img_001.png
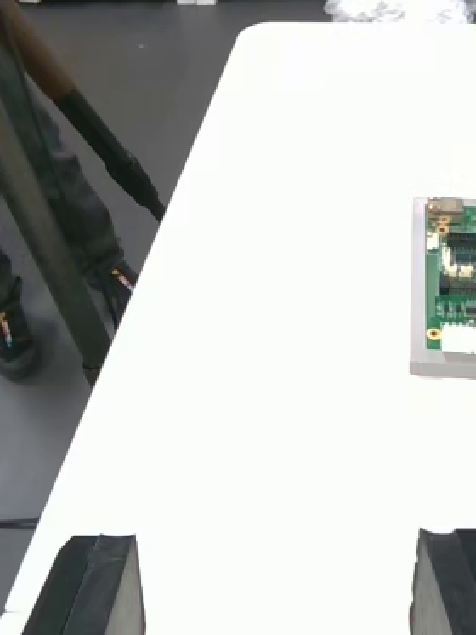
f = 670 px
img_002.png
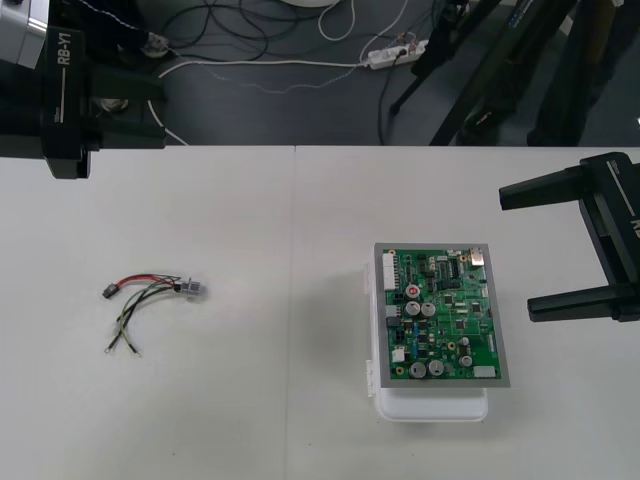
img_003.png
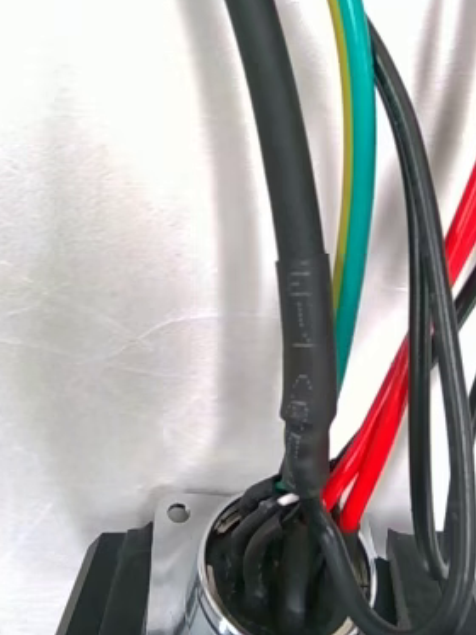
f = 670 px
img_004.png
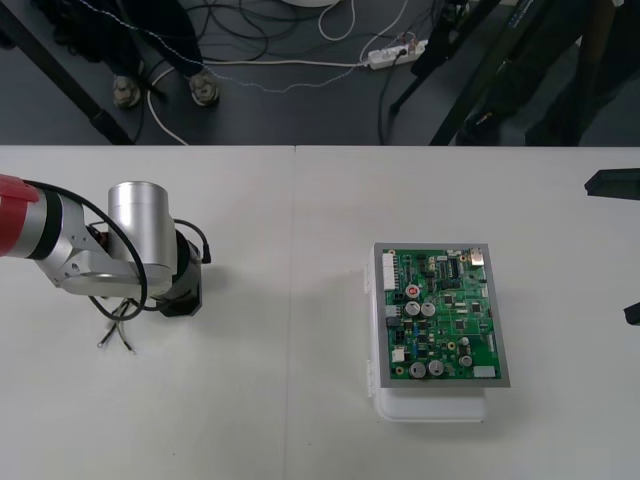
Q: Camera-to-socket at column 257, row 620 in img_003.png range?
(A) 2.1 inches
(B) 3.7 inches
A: B
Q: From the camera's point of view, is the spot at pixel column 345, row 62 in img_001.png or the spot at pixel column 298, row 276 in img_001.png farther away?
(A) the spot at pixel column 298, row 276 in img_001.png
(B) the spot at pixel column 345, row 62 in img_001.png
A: B
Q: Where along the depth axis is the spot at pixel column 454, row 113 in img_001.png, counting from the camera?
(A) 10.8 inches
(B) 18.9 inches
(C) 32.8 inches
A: C
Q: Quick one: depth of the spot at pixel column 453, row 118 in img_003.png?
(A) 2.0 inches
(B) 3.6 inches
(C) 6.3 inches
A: B
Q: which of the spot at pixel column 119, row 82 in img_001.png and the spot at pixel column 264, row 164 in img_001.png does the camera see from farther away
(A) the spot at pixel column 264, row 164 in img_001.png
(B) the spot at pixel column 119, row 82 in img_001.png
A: B
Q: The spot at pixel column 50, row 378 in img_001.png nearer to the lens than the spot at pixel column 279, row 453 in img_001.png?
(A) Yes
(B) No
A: B
